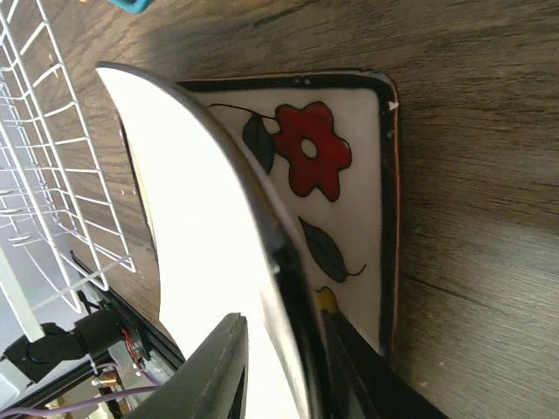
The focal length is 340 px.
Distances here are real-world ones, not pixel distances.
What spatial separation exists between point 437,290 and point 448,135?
57 mm

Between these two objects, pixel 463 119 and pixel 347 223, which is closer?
pixel 463 119

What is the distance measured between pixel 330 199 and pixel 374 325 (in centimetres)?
5.7

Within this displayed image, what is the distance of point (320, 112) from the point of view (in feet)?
0.394

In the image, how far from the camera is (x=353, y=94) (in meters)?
0.112

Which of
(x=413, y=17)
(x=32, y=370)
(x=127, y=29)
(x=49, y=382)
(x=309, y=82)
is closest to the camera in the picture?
(x=413, y=17)

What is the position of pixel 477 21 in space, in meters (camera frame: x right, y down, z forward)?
(0.052, -0.049, 0.089)

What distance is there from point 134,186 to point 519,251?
0.300 m

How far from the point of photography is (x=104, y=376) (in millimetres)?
897

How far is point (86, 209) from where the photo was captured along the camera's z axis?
1.635 ft

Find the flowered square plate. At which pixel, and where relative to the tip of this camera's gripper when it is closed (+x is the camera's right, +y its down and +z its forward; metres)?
[349, 175], offset (0.024, -0.047, 0.027)

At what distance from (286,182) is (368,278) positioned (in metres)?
0.051

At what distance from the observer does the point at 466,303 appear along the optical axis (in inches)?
4.66

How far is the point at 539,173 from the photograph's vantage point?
91 millimetres

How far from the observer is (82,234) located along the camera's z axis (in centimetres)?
59.1

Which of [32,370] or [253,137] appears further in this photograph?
[32,370]

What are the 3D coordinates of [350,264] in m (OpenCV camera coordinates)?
(0.029, 0.022, 0.136)

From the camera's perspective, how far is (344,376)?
0.071 meters
